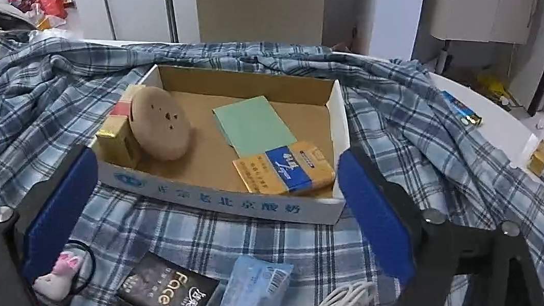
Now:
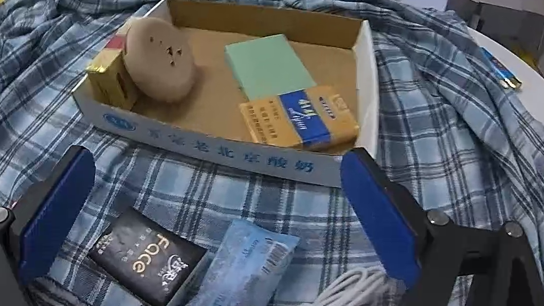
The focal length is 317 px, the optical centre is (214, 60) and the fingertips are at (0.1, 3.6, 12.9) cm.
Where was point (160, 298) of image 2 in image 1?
out of view
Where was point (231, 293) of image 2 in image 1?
out of view
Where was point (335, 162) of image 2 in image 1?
[317, 203]
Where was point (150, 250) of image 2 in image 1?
[172, 285]
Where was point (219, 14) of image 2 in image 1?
[205, 79]
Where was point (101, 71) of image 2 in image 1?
[111, 136]
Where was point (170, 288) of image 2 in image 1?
out of view
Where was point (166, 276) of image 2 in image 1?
[189, 304]
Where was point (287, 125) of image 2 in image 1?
[274, 176]
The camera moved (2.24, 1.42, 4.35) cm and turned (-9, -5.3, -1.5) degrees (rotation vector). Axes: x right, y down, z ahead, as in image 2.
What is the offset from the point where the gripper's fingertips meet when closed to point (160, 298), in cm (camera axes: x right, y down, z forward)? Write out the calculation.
Match in image 1: out of view, so can't triangulate
Depth by eye ~ 13.7 cm
Right of the camera ~ -3.0 cm
Down from the camera ~ 13.1 cm
From the fingertips = (right, down, depth) - fingertips = (-3.0, 13.1, 13.7) - (0.1, 3.6, 12.9) = (-3.1, 9.5, 0.8) cm
Between the fingers? no
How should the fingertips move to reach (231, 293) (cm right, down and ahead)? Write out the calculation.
Match in image 1: out of view, so can't triangulate
Depth by eye ~ 13.0 cm
Right of the camera ~ 0.9 cm
Down from the camera ~ 12.0 cm
From the fingertips = (right, down, depth) - fingertips = (0.9, 12.0, 13.0) - (0.1, 3.6, 12.9) = (0.8, 8.4, 0.1) cm
Between the fingers? no
